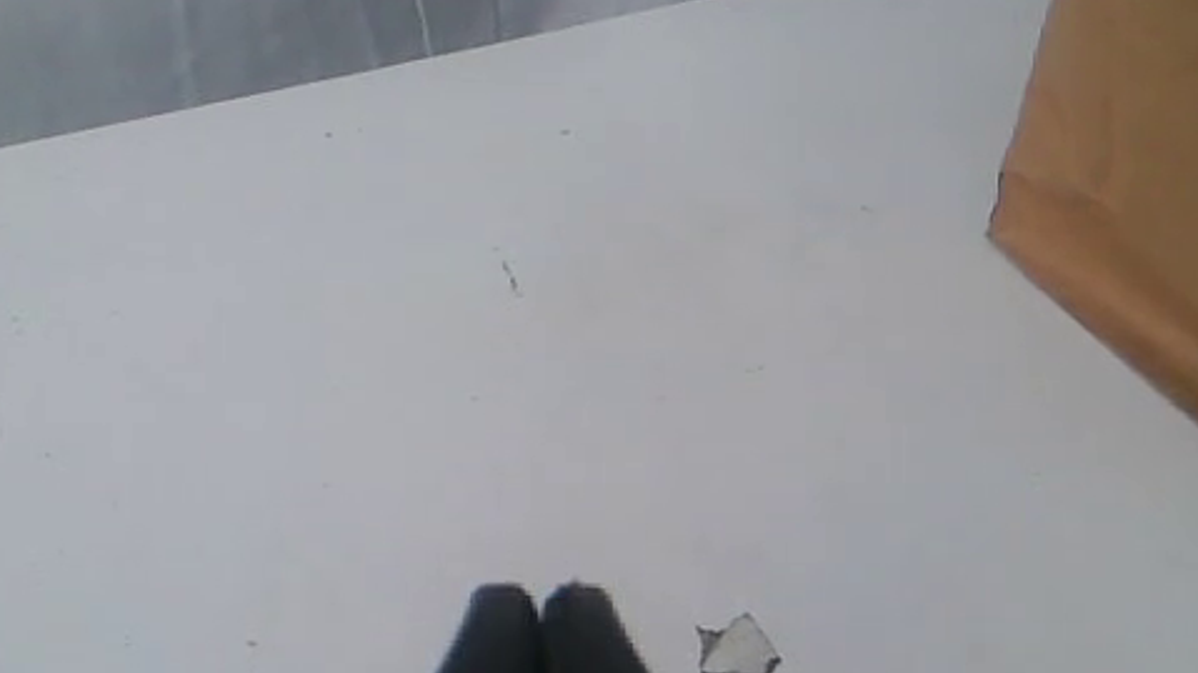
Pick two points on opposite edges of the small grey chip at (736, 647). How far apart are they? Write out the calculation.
True size ~ 1.8 cm
Edge pixels: (702, 650), (772, 645)
Apparent size = sqrt((772 - 702)**2 + (650 - 645)**2) = 70 px
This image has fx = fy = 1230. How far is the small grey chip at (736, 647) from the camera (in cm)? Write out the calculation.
Distance from the camera = focal length * true size / apparent size = 1230 * 1.8 / 70 = 31.6 cm
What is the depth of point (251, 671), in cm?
34.6
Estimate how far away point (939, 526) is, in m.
0.35
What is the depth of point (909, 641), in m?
0.32
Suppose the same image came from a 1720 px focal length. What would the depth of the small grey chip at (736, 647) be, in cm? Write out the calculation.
Distance from the camera = focal length * true size / apparent size = 1720 * 1.8 / 70 = 44.2 cm
